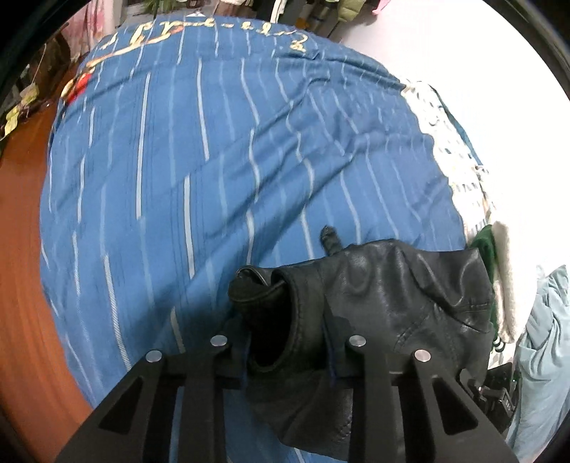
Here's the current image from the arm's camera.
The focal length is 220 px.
more remote of point x=282, y=218 and point x=316, y=79	Point x=316, y=79.
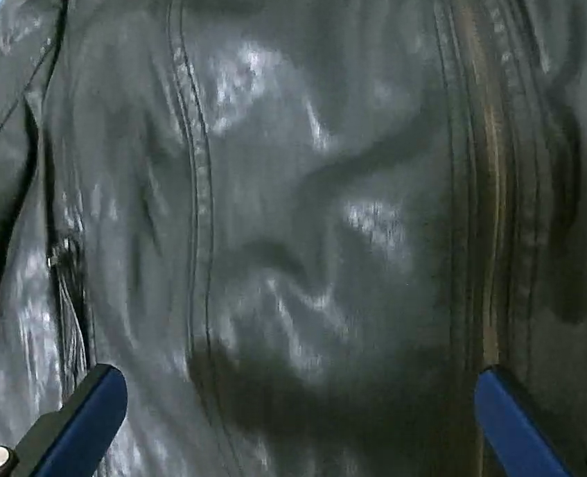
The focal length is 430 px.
more remote of point x=166, y=3 and point x=236, y=159	Point x=166, y=3.
